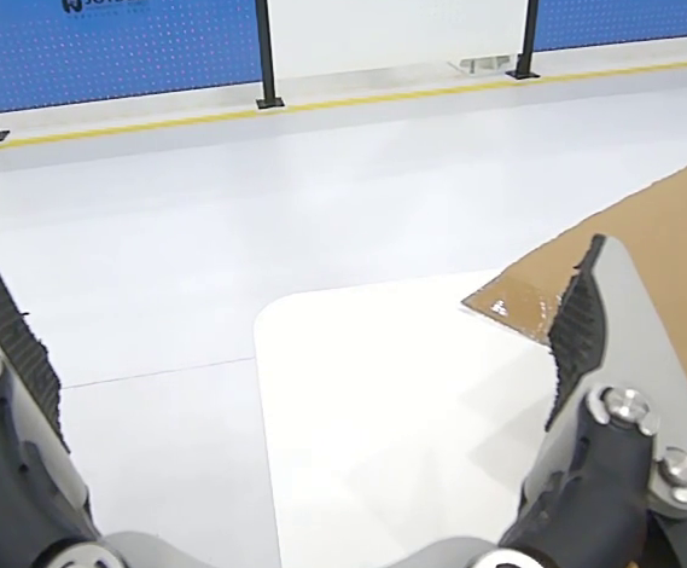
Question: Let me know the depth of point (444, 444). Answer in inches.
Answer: About 17.1in.

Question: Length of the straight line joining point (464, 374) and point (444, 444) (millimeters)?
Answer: The distance is about 72mm.

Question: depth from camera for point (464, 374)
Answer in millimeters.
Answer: Point (464, 374) sits about 488mm away.

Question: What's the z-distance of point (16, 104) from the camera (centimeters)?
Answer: About 254.0cm.

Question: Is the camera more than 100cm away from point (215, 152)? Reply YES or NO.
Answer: YES

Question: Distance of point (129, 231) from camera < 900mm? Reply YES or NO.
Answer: NO

